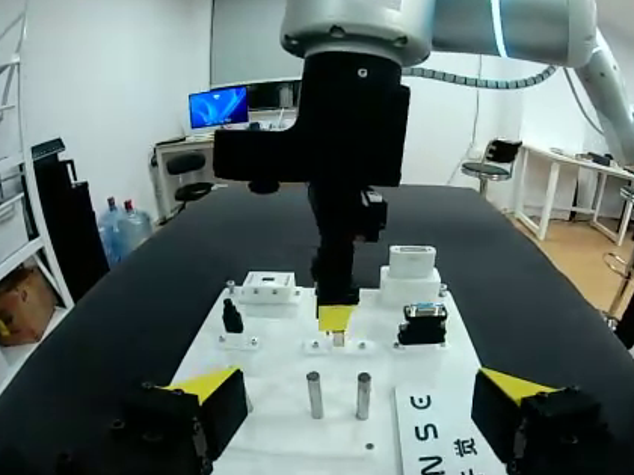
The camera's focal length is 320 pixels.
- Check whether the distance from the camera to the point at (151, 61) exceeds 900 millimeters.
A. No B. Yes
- B. Yes
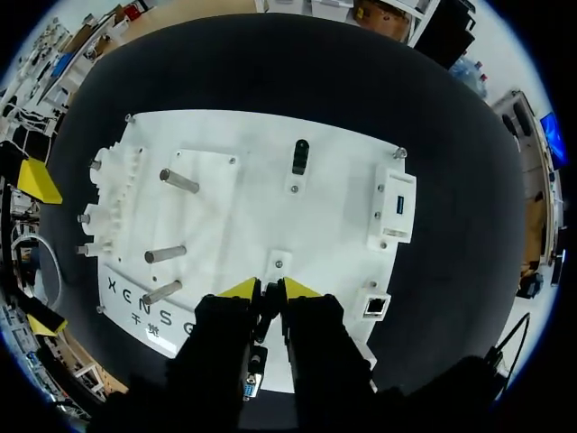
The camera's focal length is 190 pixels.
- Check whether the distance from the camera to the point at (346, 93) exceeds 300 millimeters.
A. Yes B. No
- B. No
